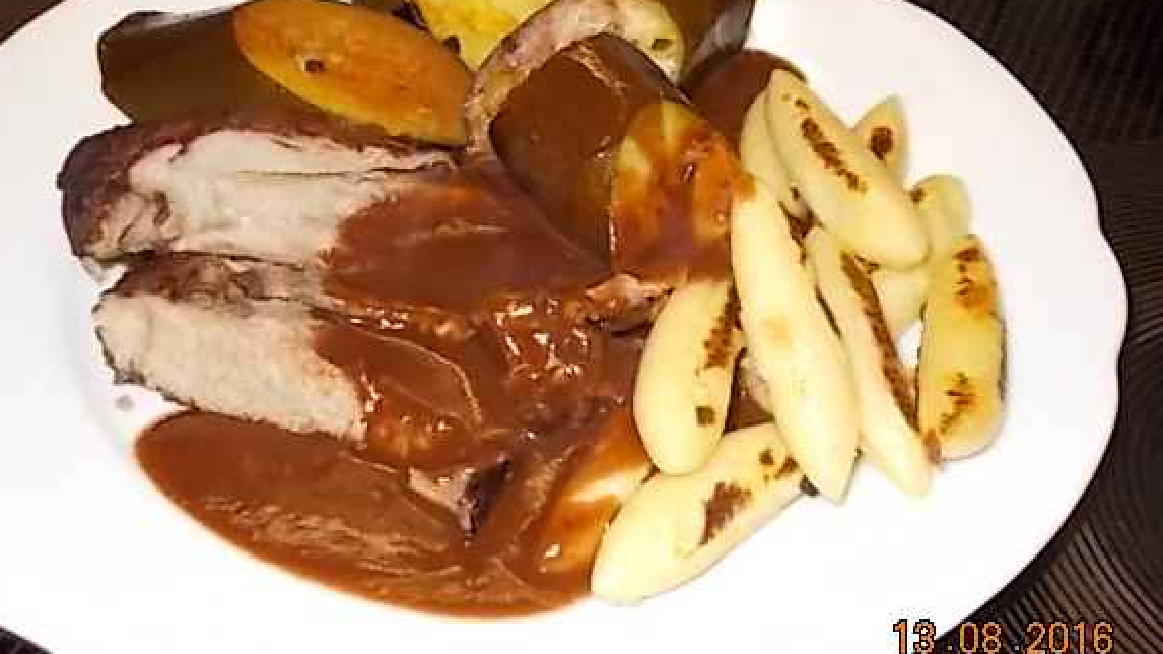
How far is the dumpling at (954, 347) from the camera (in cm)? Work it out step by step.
Endpoints: (963, 238), (963, 459)
Physical size ≈ 4.3 cm
Size in pixels = 459 - 238 = 221 px
Focal length ≈ 1650 px
Depth = focal length × physical size / size in pixels = 1650 × 4.3 / 221 = 32.1 cm
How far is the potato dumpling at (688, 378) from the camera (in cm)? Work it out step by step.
Endpoints: (707, 280), (665, 475)
Physical size ≈ 3.8 cm
Size in pixels = √((707 - 665)² + (475 - 280)²) = 199 px
Depth = focal length × physical size / size in pixels = 1650 × 3.8 / 199 = 31.5 cm
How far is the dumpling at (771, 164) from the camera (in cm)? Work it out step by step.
Endpoints: (759, 93), (804, 220)
Physical size ≈ 3.0 cm
Size in pixels = √((804 - 759)² + (220 - 93)²) = 135 px
Depth = focal length × physical size / size in pixels = 1650 × 3.0 / 135 = 36.7 cm
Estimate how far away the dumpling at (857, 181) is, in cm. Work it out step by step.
Endpoints: (766, 91), (926, 257)
Physical size ≈ 4.8 cm
Size in pixels = √((926 - 766)² + (257 - 91)²) = 231 px
Depth = focal length × physical size / size in pixels = 1650 × 4.8 / 231 = 34.3 cm
